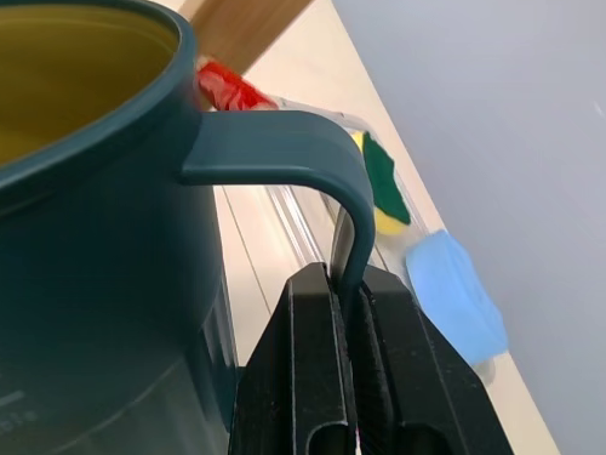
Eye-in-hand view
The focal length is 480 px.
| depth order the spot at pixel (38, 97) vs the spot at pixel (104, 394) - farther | the spot at pixel (38, 97) |
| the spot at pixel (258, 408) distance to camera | 6.0 centimeters |
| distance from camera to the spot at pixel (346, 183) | 7.0 centimeters |
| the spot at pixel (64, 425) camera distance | 7.2 centimeters |
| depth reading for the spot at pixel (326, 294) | 7.8 centimeters |
